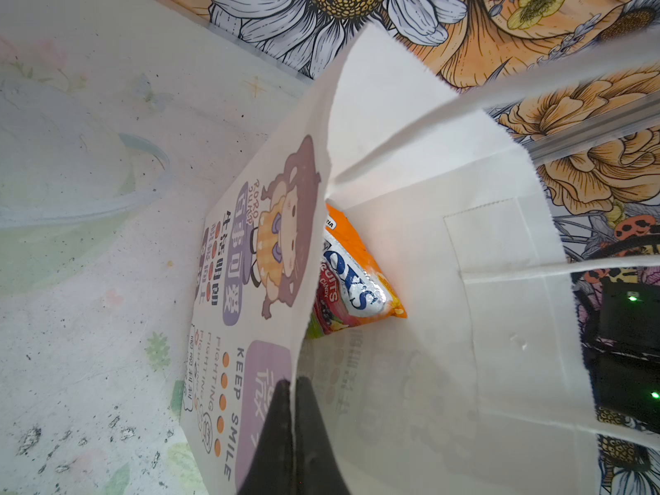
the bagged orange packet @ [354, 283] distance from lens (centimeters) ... 23.1
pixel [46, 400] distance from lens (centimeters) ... 20.8
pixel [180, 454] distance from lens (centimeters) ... 26.4
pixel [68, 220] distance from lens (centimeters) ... 23.3
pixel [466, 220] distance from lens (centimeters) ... 20.1
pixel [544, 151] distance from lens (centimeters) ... 68.0
